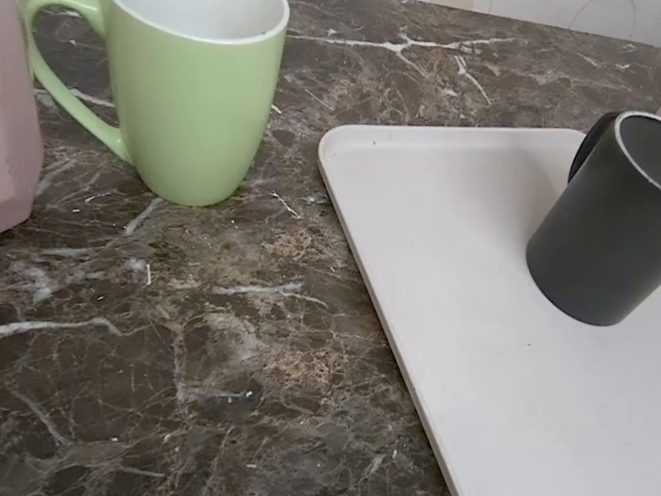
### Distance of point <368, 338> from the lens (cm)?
28.7cm

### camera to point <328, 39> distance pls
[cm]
47.7cm

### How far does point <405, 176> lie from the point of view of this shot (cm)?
37.8cm

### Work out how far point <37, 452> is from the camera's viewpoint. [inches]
8.5in

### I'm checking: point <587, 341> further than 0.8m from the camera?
no

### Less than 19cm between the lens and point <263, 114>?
no

